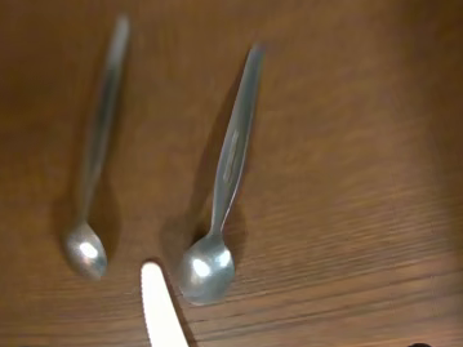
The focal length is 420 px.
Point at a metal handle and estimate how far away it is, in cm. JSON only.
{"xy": [234, 147], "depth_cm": 20.6}
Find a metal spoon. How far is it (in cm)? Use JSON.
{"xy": [83, 243], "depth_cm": 23.3}
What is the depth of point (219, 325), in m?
0.23
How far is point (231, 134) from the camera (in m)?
0.20
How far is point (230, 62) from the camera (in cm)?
19.9
